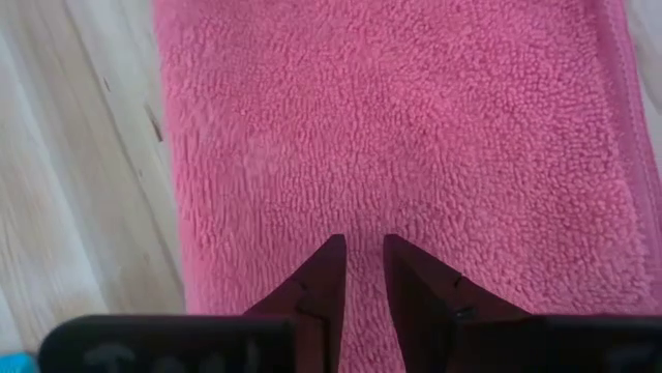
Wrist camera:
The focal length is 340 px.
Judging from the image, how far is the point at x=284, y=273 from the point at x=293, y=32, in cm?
roughly 8.9 cm

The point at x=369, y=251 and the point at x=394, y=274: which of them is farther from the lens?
The point at x=369, y=251 lies farther out.

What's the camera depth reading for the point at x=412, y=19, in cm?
Looks like 11.9 cm.

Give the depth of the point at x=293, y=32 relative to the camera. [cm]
12.5 cm, roughly.

